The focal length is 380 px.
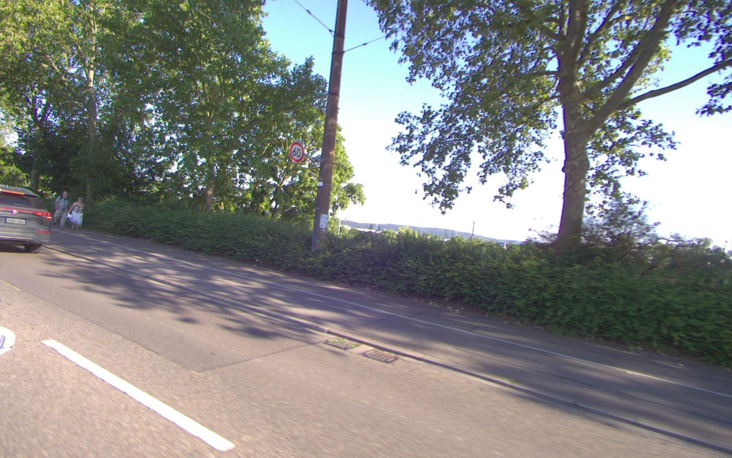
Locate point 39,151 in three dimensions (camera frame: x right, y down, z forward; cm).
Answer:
(-2153, -555, 2471)

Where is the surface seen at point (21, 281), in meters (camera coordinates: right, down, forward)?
(-6.13, 0.73, 6.67)

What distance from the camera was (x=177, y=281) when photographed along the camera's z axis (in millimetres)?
8470

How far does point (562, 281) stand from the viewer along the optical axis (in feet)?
27.4

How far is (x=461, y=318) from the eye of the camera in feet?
27.5

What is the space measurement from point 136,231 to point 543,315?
1623 cm

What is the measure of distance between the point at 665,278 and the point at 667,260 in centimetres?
40

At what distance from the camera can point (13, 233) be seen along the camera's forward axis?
849 centimetres

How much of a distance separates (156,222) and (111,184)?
603cm

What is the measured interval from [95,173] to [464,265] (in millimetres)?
19892

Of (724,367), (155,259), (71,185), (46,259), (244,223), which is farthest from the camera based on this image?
(71,185)

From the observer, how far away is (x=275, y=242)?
12.6m

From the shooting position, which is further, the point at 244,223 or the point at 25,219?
the point at 244,223

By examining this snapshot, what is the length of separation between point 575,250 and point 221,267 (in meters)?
9.76

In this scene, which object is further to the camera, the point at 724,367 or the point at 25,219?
the point at 25,219

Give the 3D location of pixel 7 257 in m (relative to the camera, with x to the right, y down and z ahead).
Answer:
(-8.51, 0.42, 8.90)

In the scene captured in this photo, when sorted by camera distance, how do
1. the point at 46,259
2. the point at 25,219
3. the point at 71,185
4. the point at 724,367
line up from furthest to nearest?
the point at 71,185 → the point at 46,259 → the point at 25,219 → the point at 724,367

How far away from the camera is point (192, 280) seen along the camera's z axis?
29.3 feet

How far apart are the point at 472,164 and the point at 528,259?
3302 mm

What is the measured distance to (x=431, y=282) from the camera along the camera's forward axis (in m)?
9.61

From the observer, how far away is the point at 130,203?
19.9 metres

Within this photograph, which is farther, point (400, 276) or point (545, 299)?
point (400, 276)

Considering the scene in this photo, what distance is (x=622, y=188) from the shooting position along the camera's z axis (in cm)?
1206
